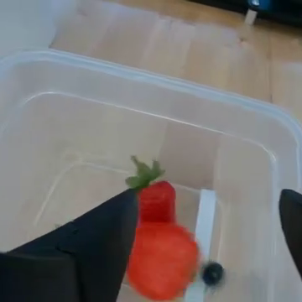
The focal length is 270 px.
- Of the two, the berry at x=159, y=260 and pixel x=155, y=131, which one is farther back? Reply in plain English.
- Between pixel x=155, y=131 and the berry at x=159, y=260, the one that lies farther from the camera is pixel x=155, y=131.
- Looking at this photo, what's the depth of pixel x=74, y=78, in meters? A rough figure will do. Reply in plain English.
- Seen from the camera, pixel x=74, y=78 lies at a depth of 0.17 meters.
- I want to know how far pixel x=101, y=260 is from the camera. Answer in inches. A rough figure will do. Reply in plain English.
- The z-distance from the camera to pixel x=101, y=260 is 3 inches.
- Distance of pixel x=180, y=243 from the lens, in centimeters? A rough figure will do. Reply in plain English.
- Along the camera's viewing axis, pixel x=180, y=243 is 15 centimeters out.
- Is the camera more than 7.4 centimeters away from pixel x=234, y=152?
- Yes
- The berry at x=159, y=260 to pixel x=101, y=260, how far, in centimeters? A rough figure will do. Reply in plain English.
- Taking depth into account, the berry at x=159, y=260 and pixel x=101, y=260 are 7 centimeters apart.
